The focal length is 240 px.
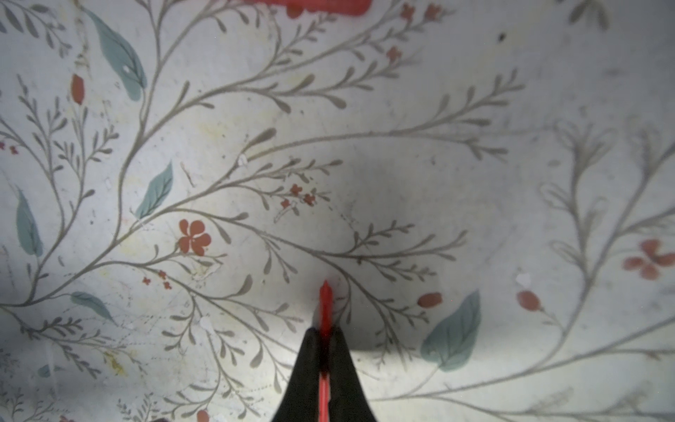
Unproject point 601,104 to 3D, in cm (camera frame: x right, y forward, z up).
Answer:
(7.3, 6.3, 2.5)

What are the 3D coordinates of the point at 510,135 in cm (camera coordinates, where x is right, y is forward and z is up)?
(5.3, 6.8, 1.9)

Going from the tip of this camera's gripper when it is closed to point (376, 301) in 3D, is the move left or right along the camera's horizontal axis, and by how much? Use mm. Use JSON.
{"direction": "right", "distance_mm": 18}

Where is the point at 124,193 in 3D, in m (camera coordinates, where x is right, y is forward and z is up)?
(-0.084, 0.098, 0.005)

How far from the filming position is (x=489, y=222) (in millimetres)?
75

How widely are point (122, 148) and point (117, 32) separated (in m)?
0.038

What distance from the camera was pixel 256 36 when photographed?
0.075 metres

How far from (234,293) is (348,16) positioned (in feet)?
0.333

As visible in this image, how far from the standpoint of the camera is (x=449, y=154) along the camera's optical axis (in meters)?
0.072

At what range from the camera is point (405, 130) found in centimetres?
7.3

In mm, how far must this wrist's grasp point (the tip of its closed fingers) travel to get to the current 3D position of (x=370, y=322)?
19

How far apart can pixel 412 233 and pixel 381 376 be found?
58mm

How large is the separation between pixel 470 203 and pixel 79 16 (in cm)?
14.7

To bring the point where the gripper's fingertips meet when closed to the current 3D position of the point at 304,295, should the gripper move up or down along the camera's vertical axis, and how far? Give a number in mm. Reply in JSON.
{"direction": "up", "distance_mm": 18}

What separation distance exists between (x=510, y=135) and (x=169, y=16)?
11.3 cm

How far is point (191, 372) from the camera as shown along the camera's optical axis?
4.54 inches

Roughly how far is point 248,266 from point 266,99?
2.32 inches

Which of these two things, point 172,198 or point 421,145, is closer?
point 421,145

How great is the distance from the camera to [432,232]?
0.259ft

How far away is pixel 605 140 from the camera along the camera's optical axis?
65 millimetres

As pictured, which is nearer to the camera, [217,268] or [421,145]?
[421,145]

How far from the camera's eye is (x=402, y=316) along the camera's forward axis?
0.288ft

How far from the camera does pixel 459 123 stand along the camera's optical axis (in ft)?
0.230

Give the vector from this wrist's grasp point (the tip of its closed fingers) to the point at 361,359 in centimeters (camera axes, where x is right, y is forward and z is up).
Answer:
(1.3, 0.0, -0.7)

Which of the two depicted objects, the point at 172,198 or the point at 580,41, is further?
the point at 172,198
